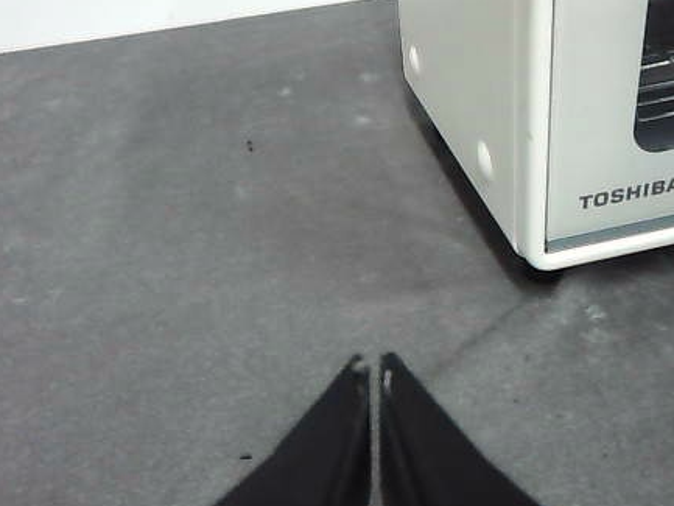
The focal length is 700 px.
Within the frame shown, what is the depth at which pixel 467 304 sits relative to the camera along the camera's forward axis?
12.14 inches

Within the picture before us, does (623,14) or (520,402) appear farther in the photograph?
(520,402)

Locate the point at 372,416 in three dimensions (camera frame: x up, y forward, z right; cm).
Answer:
(-5.4, 23.6, 1.2)

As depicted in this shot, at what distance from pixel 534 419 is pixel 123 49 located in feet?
1.733

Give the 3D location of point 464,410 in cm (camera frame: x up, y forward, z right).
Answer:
(-5.8, 26.3, 4.7)

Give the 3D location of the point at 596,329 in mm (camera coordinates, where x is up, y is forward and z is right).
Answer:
(-31, 286, 106)

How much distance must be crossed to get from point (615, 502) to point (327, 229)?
7.60 inches

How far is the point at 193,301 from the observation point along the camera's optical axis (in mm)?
335

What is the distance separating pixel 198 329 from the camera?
1.048ft

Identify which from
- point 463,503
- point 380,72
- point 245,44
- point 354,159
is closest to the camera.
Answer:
point 463,503

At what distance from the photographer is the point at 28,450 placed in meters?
0.277

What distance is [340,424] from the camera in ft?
0.308

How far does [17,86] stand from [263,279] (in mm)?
374

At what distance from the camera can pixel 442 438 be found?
89 mm

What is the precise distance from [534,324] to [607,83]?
10.6 cm

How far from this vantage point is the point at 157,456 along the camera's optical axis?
0.873 feet

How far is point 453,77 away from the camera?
324 mm

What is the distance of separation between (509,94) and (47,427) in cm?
21.6

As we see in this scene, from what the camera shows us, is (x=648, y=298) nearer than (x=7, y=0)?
Yes

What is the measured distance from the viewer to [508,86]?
0.248 metres

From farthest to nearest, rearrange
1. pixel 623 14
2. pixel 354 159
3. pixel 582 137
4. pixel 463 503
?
pixel 354 159, pixel 582 137, pixel 623 14, pixel 463 503

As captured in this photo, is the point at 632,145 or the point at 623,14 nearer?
the point at 623,14

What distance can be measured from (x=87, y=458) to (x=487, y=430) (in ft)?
0.477
